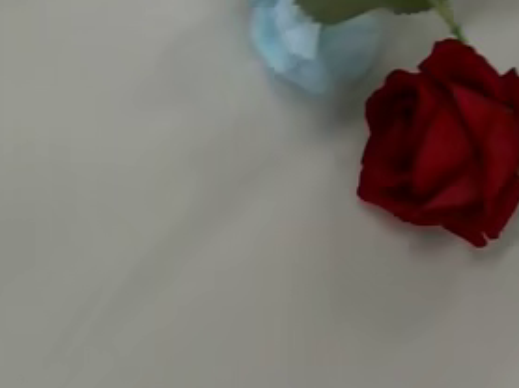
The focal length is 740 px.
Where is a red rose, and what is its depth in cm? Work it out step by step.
Position in the image: (462, 144)
Endpoints: (415, 224), (493, 67)
Size in pixels = √((493 - 415)² + (224 - 67)²) = 175 px
Physical size ≈ 8.1 cm
Depth = focal length · physical size / size in pixels = 740 · 8.1 / 175 = 34.3 cm
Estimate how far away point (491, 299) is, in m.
0.378
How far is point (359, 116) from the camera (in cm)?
37.9
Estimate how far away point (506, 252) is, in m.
0.389
